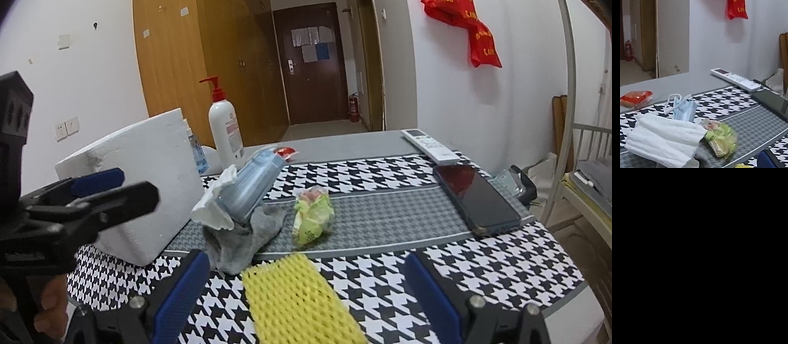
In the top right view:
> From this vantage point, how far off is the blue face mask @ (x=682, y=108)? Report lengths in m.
It's roughly 0.254 m from the lens.
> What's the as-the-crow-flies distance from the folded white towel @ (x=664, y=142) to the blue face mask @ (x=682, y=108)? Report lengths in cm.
I'd say 6.8 cm.
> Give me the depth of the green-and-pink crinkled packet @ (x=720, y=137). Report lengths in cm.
I'd say 26.9 cm.
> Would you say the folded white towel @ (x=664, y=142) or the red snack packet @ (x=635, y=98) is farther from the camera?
The red snack packet is farther.
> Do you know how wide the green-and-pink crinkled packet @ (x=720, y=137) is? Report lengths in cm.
About 4.6 cm across.
